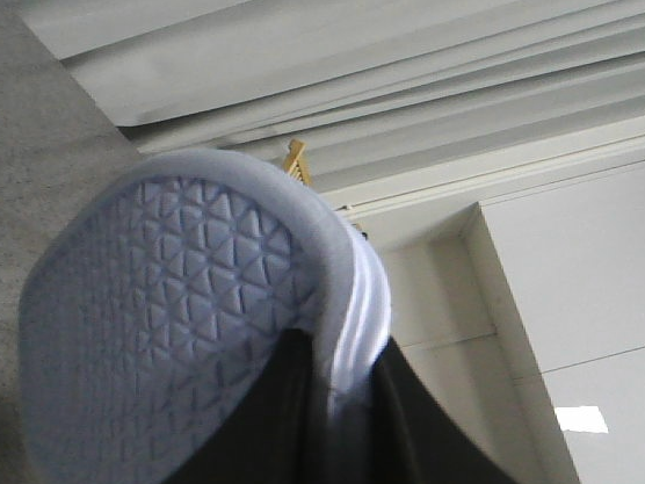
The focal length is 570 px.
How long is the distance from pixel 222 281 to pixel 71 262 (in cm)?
6.2

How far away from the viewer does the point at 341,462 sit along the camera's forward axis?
94mm

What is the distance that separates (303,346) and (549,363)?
1.496 meters

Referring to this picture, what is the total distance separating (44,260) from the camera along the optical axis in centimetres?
19.0

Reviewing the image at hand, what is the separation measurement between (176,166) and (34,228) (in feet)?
1.571

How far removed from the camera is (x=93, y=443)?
0.562 ft

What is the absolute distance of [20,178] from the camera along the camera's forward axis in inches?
22.21

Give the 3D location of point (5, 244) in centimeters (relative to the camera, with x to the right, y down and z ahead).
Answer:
(-27.8, 0.2, 51.5)

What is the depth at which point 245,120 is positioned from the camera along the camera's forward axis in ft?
3.211

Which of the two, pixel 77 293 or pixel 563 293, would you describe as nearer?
pixel 77 293

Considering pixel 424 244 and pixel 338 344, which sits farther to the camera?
pixel 424 244

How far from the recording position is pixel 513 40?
0.885 m

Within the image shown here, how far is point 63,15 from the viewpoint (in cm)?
65.8

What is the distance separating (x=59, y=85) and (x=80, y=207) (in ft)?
0.507

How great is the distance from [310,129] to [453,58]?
29.1cm

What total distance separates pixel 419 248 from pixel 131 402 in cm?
175.4

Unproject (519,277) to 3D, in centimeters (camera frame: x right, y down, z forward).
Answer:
(51.7, 9.4, 150.0)

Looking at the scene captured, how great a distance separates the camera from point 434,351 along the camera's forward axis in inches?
71.79

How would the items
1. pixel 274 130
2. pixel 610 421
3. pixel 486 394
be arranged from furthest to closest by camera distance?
pixel 486 394 > pixel 610 421 > pixel 274 130

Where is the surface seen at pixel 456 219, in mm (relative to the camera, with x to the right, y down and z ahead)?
(399, -66, 1688)

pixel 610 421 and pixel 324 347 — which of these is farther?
pixel 610 421

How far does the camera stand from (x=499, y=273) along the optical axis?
1.561 m

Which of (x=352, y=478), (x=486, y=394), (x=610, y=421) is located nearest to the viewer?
(x=352, y=478)
